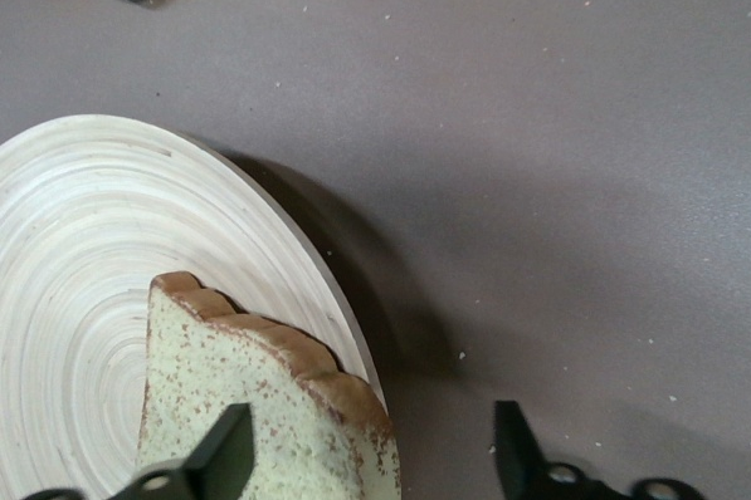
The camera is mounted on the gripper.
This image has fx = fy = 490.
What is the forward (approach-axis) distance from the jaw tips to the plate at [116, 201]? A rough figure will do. 3 inches
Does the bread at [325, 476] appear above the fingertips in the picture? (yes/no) no
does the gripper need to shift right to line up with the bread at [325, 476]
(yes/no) no
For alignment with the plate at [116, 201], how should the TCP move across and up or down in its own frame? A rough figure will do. left by 5 inches; up by 3 inches
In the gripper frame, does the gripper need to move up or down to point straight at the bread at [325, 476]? down
